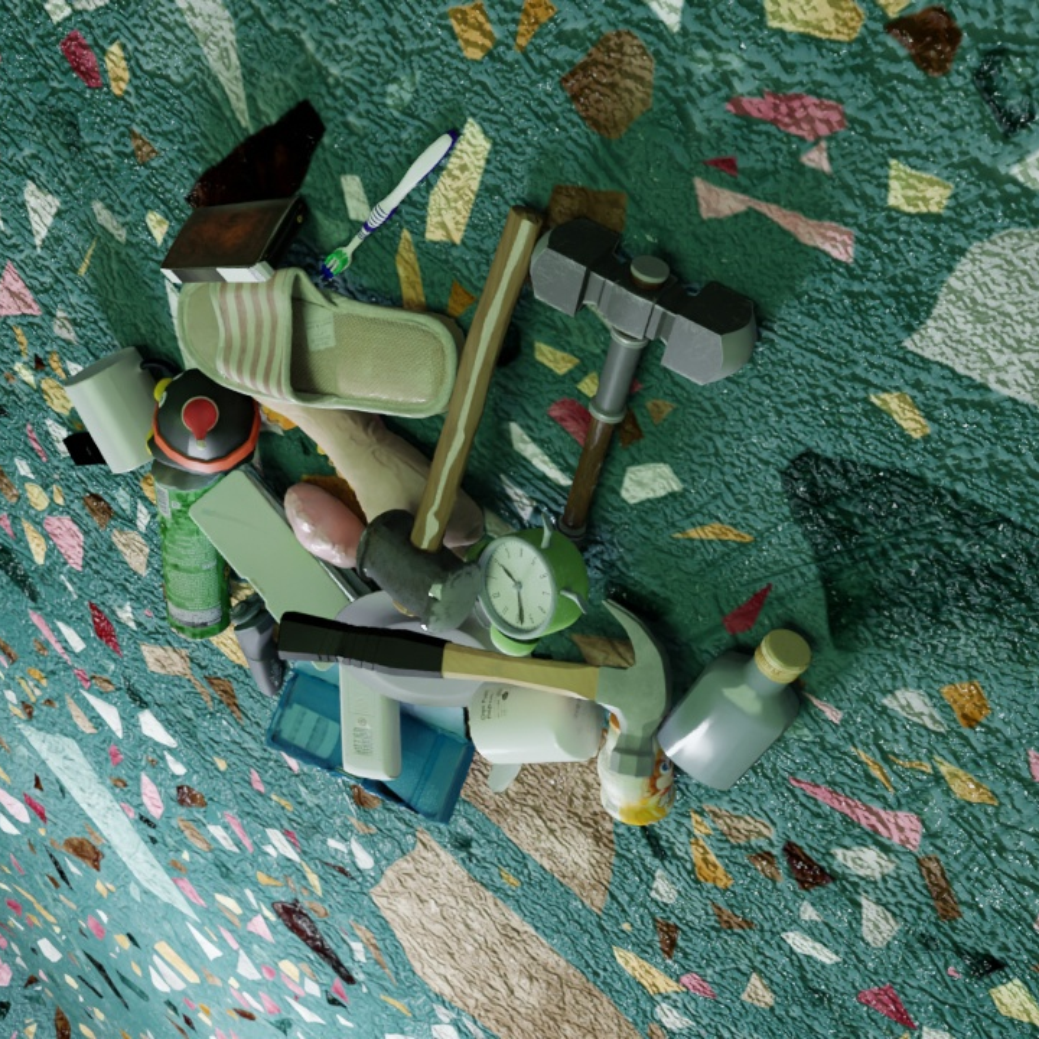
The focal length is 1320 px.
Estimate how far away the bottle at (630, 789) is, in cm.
108.9
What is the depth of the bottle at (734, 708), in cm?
98.5
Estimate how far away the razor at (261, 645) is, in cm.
140.9
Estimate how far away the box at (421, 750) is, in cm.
132.9
